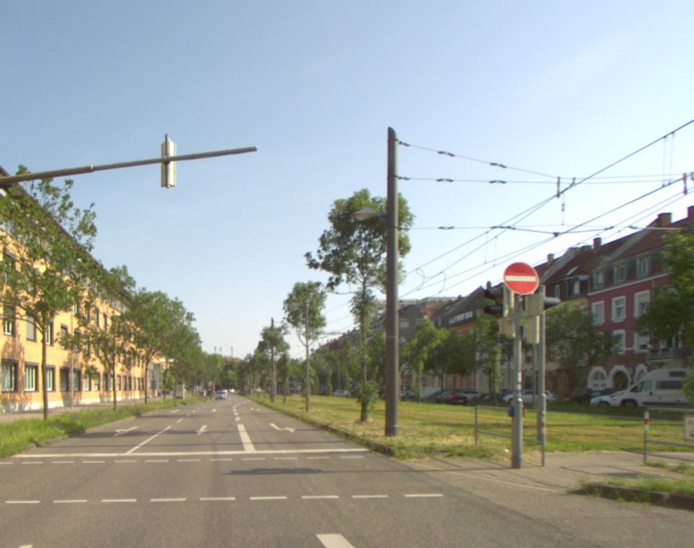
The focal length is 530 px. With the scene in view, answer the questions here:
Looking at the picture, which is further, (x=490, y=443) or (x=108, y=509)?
(x=490, y=443)

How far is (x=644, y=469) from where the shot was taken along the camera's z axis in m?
10.4

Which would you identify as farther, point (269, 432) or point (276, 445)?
point (269, 432)

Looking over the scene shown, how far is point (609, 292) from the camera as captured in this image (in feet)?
201

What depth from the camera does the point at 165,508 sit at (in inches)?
256

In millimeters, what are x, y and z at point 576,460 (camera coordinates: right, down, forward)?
(4328, 3753, 11675)

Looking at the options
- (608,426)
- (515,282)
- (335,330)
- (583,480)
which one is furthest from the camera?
(335,330)

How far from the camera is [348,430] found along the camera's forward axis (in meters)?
16.3

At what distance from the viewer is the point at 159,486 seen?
8.12 meters

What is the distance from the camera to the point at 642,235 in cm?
6584

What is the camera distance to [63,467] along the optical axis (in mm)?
9812

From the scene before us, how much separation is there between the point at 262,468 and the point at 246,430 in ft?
29.4

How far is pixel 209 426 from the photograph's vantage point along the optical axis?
2037 cm

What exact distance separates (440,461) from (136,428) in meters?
14.8

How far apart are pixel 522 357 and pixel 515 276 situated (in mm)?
67438

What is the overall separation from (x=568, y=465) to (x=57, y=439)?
45.1 ft

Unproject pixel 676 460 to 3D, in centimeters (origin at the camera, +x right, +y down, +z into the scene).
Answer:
(612, 375, 1204)

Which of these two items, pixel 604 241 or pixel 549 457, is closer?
pixel 549 457

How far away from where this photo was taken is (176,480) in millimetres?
8740

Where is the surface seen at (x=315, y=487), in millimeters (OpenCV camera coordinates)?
(-481, 3374, 8240)

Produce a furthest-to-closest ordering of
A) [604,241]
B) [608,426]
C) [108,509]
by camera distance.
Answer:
1. [604,241]
2. [608,426]
3. [108,509]

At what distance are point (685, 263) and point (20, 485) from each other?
856 inches

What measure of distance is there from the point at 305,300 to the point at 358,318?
13.1 metres
